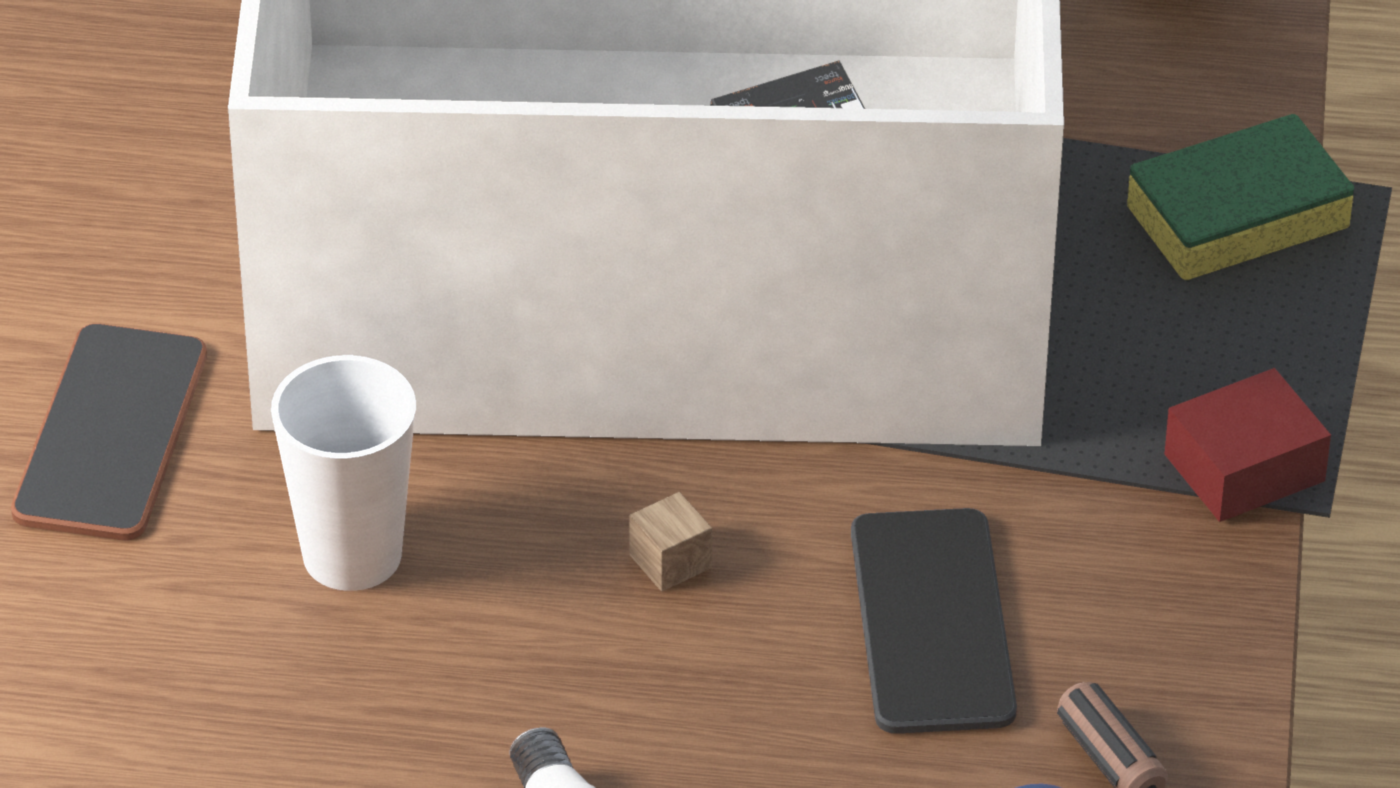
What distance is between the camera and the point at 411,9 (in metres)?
2.935

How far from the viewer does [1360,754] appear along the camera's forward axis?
3.841m

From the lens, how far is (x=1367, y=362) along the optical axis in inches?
162.16

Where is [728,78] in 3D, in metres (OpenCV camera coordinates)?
(0.015, -0.171, 2.937)

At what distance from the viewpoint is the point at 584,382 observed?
272.2cm

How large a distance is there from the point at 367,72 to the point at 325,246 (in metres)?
0.298

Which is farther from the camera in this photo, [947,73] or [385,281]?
[947,73]

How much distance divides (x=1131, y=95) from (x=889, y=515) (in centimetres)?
35.2

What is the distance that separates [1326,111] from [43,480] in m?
1.822

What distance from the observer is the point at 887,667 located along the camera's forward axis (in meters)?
2.632

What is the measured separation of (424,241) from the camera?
2655 millimetres

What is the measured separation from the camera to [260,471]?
273.5cm

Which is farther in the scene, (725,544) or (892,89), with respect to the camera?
(892,89)

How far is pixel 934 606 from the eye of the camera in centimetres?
266.1

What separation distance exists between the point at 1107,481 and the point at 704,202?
26.5cm

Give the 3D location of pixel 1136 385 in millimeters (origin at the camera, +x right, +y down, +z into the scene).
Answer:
(224, -4, 2777)
